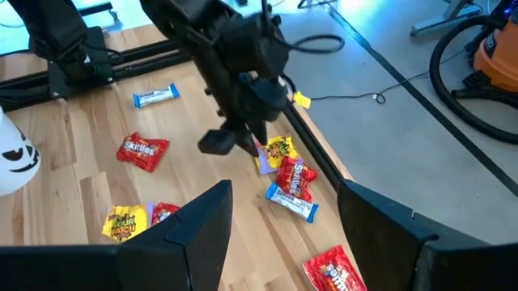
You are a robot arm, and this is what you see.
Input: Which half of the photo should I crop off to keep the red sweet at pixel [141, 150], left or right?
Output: Right.
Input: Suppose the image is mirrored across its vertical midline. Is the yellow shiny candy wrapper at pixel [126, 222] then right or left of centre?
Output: Right.
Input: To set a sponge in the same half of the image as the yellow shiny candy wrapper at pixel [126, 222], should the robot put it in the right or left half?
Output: Left.
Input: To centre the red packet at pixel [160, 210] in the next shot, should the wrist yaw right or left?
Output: Left.
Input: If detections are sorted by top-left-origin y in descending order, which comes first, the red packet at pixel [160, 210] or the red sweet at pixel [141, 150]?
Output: The red packet.
